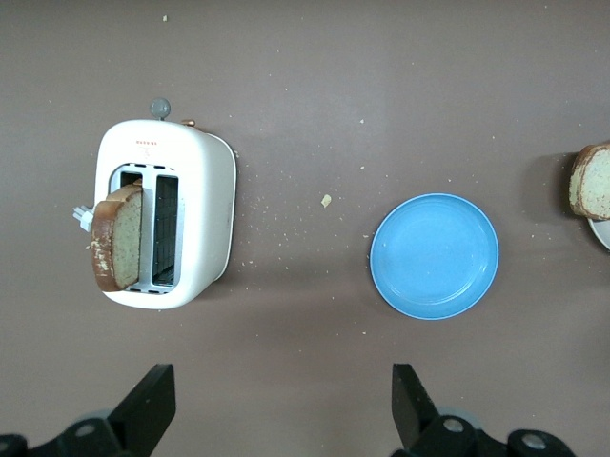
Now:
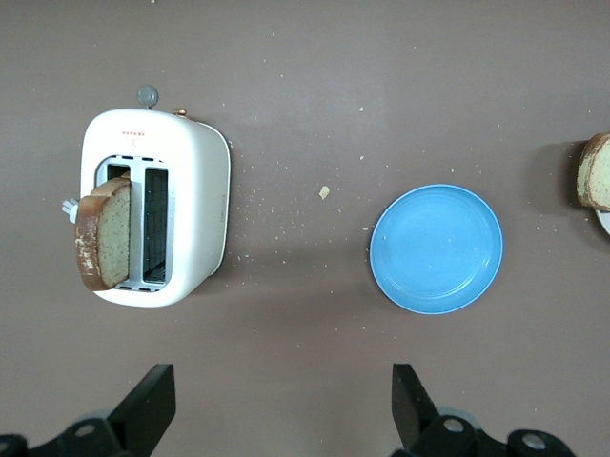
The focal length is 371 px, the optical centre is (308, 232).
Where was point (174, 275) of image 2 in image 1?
[182, 279]
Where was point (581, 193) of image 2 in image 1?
[574, 202]
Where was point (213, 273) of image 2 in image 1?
[218, 278]
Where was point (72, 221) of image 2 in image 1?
[84, 226]
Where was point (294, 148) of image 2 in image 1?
[297, 158]
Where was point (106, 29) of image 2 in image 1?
[120, 45]
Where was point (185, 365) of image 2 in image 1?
[189, 369]
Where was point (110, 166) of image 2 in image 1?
[123, 173]
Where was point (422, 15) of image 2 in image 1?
[420, 33]
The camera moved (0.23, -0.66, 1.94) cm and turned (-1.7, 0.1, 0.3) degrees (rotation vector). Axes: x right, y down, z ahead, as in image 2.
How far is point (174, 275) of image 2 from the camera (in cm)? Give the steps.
Same point in image 1: (182, 279)
Lens distortion: small
Without the rotation = (182, 279) rotated by (1.7, -0.1, -0.3) degrees = (182, 269)
Parallax in x = 182 − 174 = 8 px, too small to triangulate
Depth ≈ 41.0 cm
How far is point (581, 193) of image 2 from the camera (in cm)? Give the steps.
Same point in image 1: (574, 202)
Lens distortion: small
Without the rotation = (574, 202) rotated by (1.7, -0.1, -0.3) degrees = (574, 190)
Parallax in x = 574 − 581 = -7 px, too small to triangulate
Depth ≈ 50.9 cm
